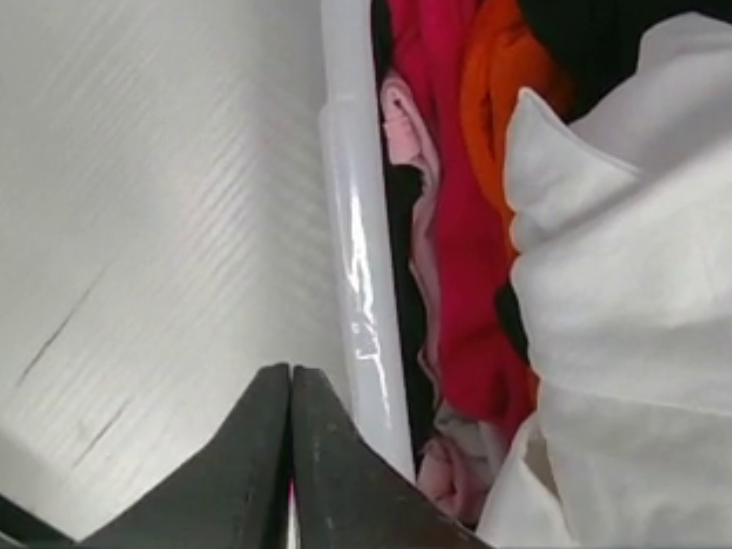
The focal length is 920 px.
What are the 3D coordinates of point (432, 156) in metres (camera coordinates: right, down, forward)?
(0.022, -0.039, 0.305)

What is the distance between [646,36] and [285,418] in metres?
0.167

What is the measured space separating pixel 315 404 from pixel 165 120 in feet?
0.820

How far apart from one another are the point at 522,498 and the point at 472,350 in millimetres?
64

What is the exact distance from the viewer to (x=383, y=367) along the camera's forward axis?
27.6cm

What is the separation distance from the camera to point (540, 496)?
0.268 meters

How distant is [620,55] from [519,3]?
3.3cm

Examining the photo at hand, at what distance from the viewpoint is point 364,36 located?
26.4cm

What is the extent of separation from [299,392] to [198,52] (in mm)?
243

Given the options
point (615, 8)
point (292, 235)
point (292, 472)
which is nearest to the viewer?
point (292, 472)

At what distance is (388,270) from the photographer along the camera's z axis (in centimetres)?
27.5

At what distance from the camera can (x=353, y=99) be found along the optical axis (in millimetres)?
264

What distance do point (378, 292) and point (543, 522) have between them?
0.081 m

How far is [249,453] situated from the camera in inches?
4.03

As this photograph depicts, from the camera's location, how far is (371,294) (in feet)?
0.894

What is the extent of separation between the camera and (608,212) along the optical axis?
0.222m

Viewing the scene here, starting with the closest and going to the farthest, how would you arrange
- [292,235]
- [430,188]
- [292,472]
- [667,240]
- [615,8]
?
[292,472] < [667,240] < [615,8] < [430,188] < [292,235]

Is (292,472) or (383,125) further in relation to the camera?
(383,125)

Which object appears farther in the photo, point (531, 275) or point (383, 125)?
point (383, 125)

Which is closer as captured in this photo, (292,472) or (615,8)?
(292,472)

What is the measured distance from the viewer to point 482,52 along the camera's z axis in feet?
0.921

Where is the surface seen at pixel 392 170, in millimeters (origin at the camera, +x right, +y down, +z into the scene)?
(8, -34, 303)

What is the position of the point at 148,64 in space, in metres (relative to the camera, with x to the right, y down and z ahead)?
(-0.082, -0.079, 0.343)
